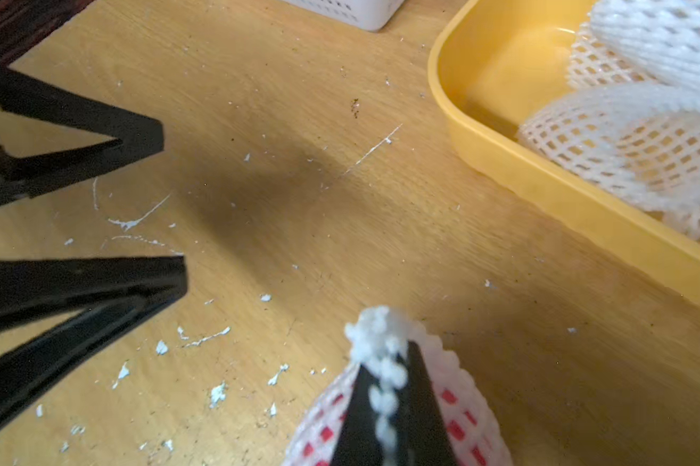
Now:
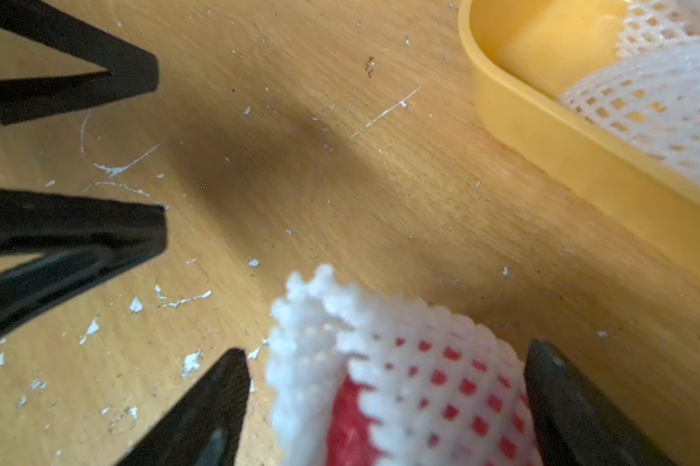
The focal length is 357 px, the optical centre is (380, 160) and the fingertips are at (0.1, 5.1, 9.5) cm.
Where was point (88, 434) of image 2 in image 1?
out of view
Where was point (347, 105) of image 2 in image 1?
[338, 145]
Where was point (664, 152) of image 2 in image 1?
[598, 177]
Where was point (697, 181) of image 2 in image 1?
[626, 200]
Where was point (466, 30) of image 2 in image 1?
[434, 81]
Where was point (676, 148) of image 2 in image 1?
[607, 174]
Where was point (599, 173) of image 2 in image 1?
[556, 195]
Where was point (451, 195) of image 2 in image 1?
[436, 220]
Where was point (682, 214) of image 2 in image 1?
[622, 227]
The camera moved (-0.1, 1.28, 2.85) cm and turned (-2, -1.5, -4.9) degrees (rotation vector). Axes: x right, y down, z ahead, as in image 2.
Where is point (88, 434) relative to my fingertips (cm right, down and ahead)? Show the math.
In image 1: out of view, so can't triangulate
Depth ≈ 17.5 cm
Right of the camera ≈ -14.4 cm
Down from the camera ≈ 12.6 cm
From the fingertips = (right, down, depth) - fingertips = (-14.4, 12.6, 17.5) - (0.1, 5.1, 9.5) = (-14.5, 7.5, 8.0) cm
If I closed now, would that point be between the fingertips? no
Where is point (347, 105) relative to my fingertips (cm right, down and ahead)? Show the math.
In image 1: (338, 145)
Lens distortion: small, but non-square pixels can throw off triangulation
Depth ≈ 24.7 cm
Right of the camera ≈ -2.3 cm
Down from the camera ≈ -3.5 cm
From the fingertips = (right, down, depth) - fingertips = (-2.3, -3.5, 24.7) - (0.1, 5.1, 9.5) = (-2.4, -8.6, 15.2) cm
If I closed now, would that point be between the fingertips? no
